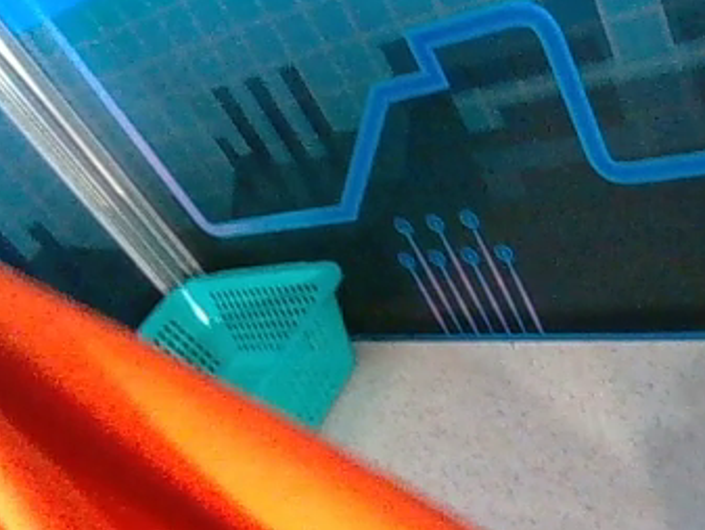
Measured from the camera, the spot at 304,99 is 71.5 centimetres away.
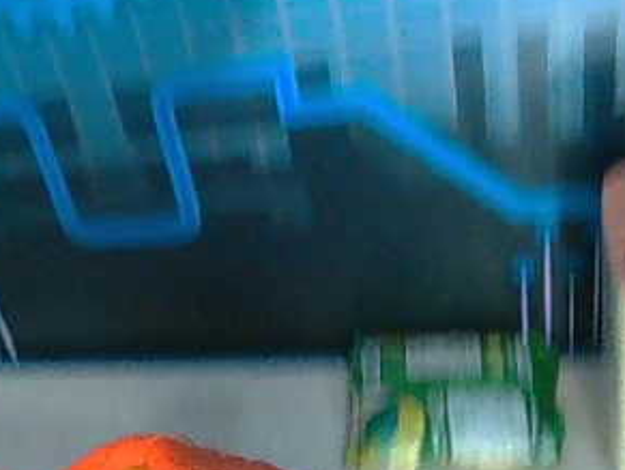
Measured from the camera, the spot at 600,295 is 72.6 centimetres away.
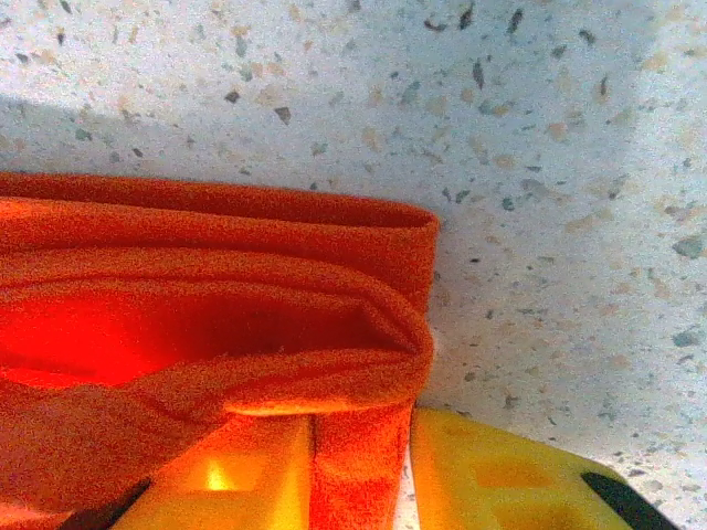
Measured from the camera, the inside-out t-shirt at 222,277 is 7.2 centimetres away.
